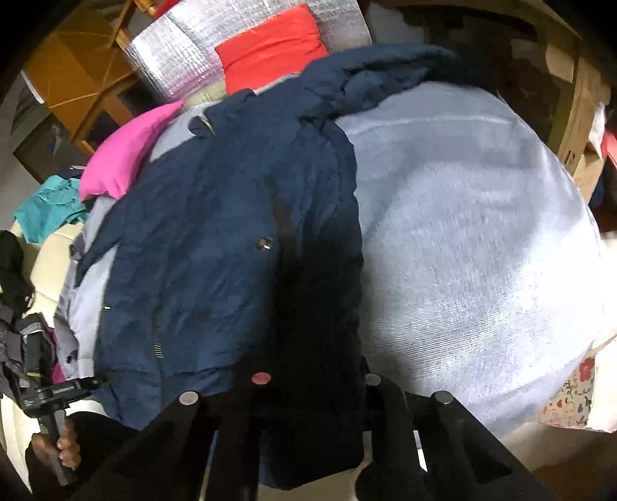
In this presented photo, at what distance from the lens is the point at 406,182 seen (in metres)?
0.20

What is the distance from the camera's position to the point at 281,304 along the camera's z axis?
0.576 ft

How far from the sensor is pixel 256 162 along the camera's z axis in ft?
0.81

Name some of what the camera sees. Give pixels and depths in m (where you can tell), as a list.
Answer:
- cardboard box [578, 115]
- teal garment [46, 208]
- pink garment [127, 154]: 0.495 m
- red cloth [270, 54]

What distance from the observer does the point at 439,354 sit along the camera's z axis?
128 mm

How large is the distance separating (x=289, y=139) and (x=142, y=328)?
279 mm

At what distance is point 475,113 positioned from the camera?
206mm

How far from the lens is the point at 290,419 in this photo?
0.07 m

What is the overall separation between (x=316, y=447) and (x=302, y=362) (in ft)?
0.15

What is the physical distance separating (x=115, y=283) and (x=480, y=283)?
456mm

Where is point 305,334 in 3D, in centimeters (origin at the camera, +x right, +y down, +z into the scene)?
(-0.4, 3.5, 12.7)

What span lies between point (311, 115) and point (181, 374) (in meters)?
0.33

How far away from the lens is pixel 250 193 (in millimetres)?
229

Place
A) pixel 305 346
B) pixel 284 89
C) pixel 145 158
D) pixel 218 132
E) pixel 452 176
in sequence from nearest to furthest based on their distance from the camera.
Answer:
pixel 305 346
pixel 452 176
pixel 284 89
pixel 218 132
pixel 145 158

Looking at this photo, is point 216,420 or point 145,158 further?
point 145,158

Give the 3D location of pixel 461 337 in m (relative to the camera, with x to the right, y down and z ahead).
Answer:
(0.096, 0.043, 0.128)

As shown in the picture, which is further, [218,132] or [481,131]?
[218,132]

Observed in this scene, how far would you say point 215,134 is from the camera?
0.37m
